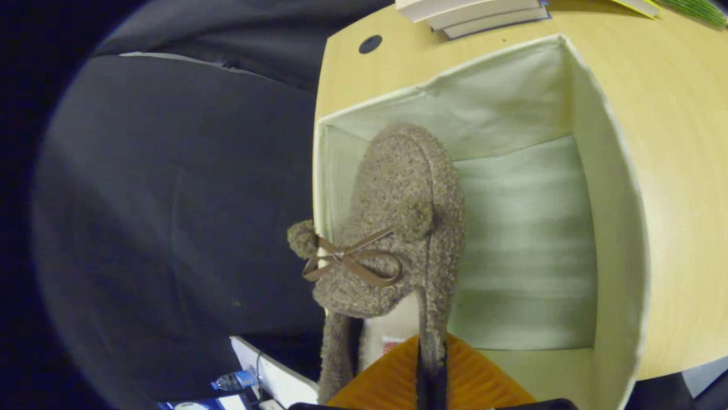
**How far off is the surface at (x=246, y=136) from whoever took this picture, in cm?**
About 73.9 centimetres.

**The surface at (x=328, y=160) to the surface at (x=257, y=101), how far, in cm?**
I get 67.6 centimetres.

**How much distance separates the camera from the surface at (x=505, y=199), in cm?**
The surface at (x=505, y=199) sits about 25.8 centimetres away.

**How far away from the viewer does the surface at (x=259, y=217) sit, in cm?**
The surface at (x=259, y=217) sits about 80.2 centimetres away.

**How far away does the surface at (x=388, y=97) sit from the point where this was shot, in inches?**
7.4 inches or so.

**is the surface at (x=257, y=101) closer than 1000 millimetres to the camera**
yes

